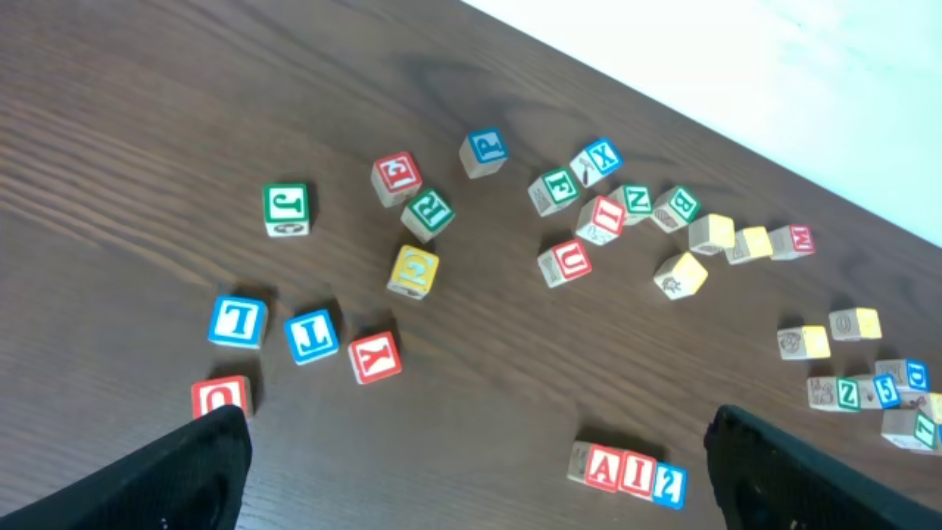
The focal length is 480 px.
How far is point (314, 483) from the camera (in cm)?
33.1
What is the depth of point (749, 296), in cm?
48.8
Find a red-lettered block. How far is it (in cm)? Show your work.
Location: (374, 354)
Endpoints: (353, 364), (397, 351)
Span in pixels = √((397 - 353)² + (364 - 351)²) = 46 px
Physical span ≈ 3.1 cm
Distance = focal length · physical span / span in pixels = 480 · 3.1 / 46 = 32.3 cm
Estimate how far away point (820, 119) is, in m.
0.480
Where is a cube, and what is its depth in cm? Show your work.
Location: (482, 153)
Endpoints: (461, 161), (503, 144)
Span in pixels = √((503 - 461)² + (161 - 144)²) = 45 px
Physical span ≈ 3.9 cm
Distance = focal length · physical span / span in pixels = 480 · 3.9 / 45 = 41.6 cm
